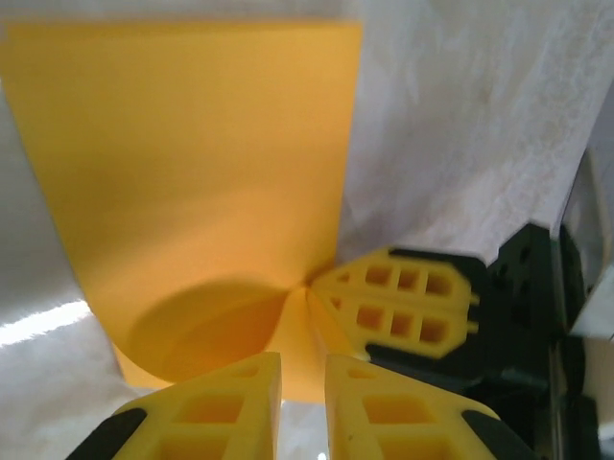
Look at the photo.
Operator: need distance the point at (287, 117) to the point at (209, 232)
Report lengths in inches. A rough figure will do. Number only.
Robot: 2
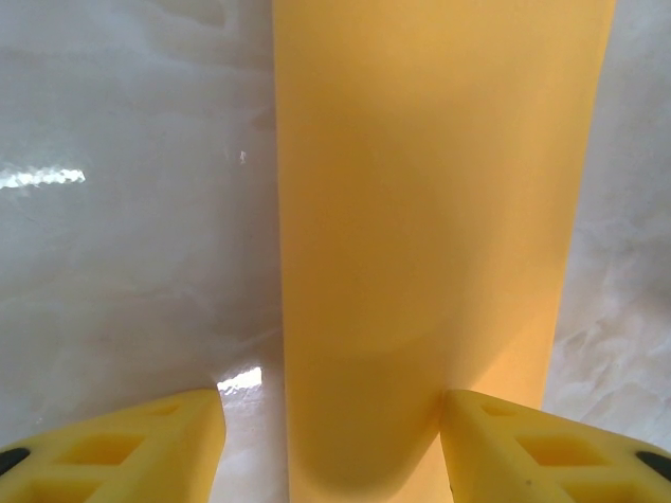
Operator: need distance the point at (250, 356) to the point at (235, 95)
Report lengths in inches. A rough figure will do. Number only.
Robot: 2
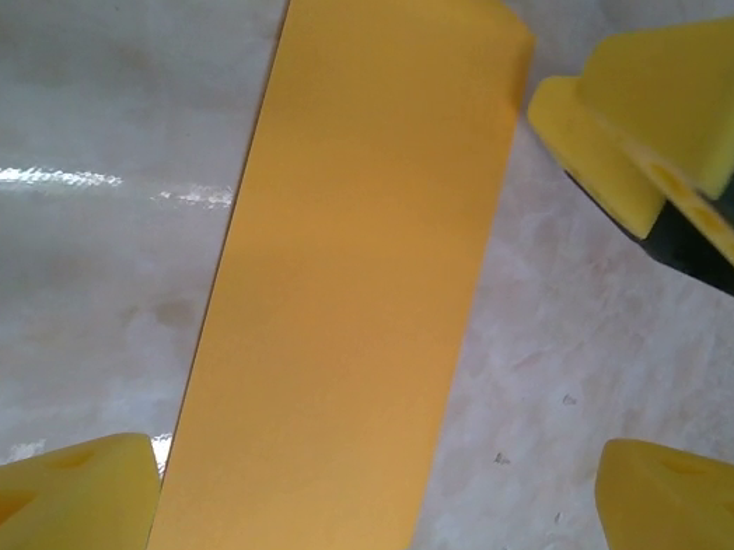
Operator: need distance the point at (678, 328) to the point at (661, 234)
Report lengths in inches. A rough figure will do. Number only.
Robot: 9
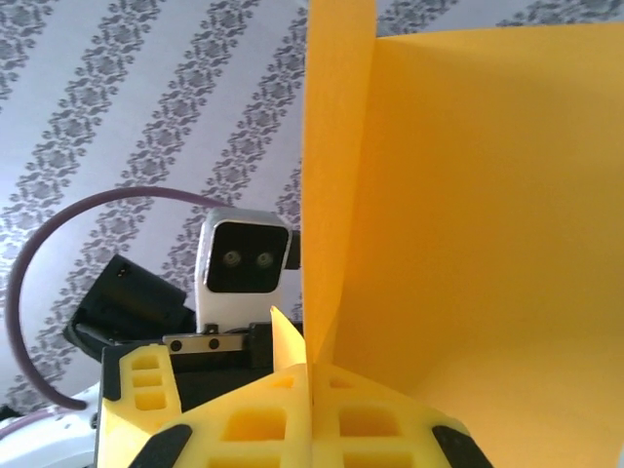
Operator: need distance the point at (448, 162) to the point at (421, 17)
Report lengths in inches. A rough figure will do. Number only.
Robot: 24
